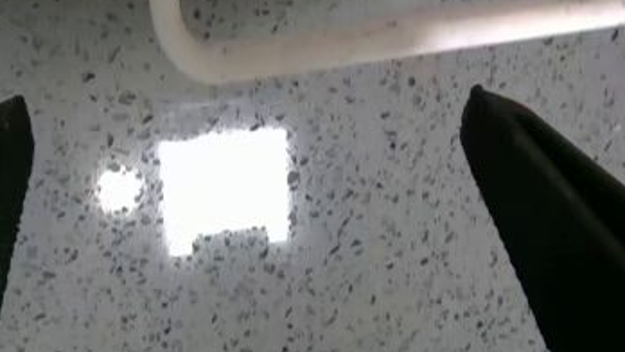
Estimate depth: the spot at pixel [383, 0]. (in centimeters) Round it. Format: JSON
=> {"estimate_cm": 19}
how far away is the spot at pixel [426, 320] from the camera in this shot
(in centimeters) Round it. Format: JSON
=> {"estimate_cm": 25}
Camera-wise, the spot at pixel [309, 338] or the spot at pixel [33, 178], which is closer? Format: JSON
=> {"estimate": "spot at pixel [33, 178]"}
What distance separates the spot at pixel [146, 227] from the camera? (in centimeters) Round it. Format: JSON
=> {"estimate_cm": 20}
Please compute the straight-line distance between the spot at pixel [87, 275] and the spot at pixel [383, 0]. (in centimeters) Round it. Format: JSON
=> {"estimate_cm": 14}
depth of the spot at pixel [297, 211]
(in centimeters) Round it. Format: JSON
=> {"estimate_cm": 21}
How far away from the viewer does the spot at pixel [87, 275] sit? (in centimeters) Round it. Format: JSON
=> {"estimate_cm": 20}
